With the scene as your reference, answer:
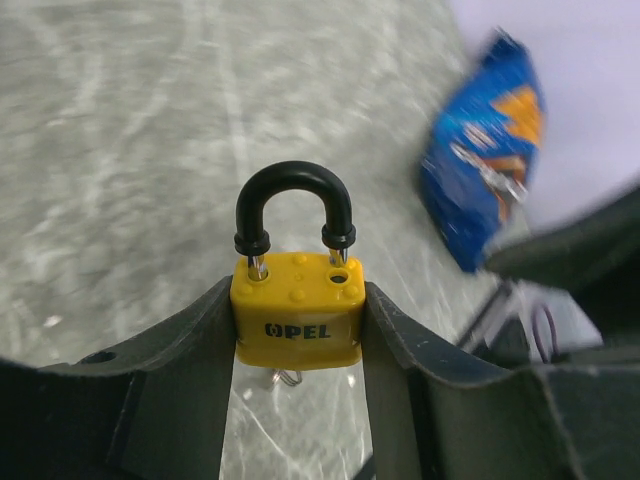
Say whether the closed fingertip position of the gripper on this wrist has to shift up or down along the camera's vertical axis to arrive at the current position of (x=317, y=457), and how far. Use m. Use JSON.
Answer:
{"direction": "down", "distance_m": 0.166}

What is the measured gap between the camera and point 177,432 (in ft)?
0.255

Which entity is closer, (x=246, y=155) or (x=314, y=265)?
(x=314, y=265)

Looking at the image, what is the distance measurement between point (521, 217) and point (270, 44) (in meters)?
0.474

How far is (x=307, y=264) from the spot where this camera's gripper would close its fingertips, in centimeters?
1.8

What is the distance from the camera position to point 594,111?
1.734 ft

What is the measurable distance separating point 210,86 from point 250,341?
0.246 meters

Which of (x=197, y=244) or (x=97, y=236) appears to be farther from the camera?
(x=197, y=244)

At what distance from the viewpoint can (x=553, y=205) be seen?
24.71 inches

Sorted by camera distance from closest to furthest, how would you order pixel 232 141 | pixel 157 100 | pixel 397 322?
pixel 397 322 < pixel 157 100 < pixel 232 141

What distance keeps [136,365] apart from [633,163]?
26.18 inches

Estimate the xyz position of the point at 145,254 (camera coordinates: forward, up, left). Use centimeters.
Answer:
(26.6, -0.8, 11.8)

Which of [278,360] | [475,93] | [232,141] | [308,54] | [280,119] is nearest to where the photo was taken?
[278,360]

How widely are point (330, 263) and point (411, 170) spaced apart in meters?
0.347

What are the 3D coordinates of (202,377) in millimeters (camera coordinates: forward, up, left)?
(94, -32, 28)

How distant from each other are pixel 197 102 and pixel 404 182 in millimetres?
241

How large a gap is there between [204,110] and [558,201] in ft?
1.868

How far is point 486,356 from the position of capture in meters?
0.503

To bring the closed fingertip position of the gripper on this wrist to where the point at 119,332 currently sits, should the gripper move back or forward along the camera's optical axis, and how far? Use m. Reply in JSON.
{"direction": "forward", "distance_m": 0.102}

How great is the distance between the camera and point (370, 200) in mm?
406

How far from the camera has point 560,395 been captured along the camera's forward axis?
0.106ft

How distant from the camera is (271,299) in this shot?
123mm

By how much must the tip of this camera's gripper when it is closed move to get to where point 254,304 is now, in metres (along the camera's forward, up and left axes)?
(-0.027, -0.002, 0.014)

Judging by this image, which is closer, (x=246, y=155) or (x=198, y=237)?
(x=198, y=237)

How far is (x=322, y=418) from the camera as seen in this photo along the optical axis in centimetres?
34.0

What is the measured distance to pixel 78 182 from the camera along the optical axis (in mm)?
246

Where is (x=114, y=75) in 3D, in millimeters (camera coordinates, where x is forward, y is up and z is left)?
(266, 115, 140)
